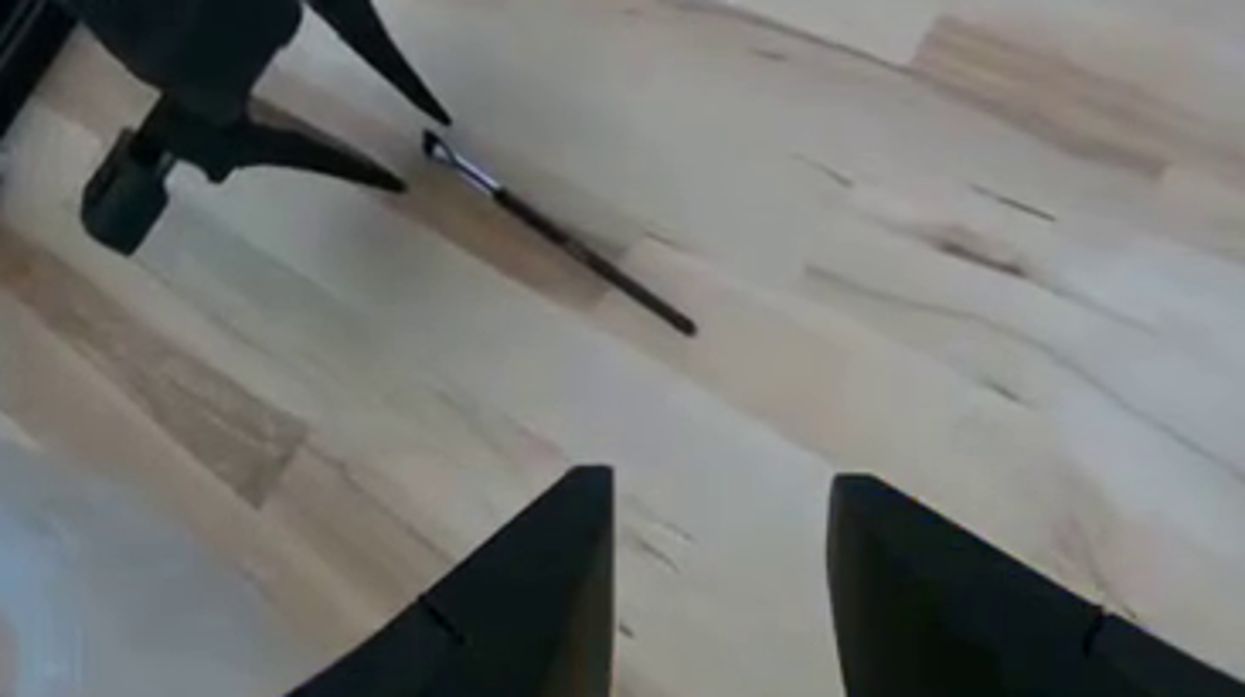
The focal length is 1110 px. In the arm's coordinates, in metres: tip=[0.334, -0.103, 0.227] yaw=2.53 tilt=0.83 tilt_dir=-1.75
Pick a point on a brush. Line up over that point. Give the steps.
Brush: at (552, 236)
Spot straight below the gripper: (1010, 676)
Error right in the picture ~ -0.147 m
Error up in the picture ~ 0.164 m
Picture right, in the arm's axes = (cos(yaw), sin(yaw)) = (cos(2.53), sin(2.53)) = (-0.819, 0.574)
Picture up, in the arm's axes = (-sin(yaw), cos(yaw)) = (-0.574, -0.819)
Move = error right * picture right + error up * picture up = -0.147 * (-0.819, 0.574) + 0.164 * (-0.574, -0.819) = (0.026, -0.219) m
New position = tip + move = (0.334, -0.103) + (0.026, -0.219) = (0.360, -0.322) m
Distance to move = sqrt(0.026**2 + (-0.219)**2) = 0.221 m
Lined up already (within 0.02 m)? 0.221 >= 0.02, so no
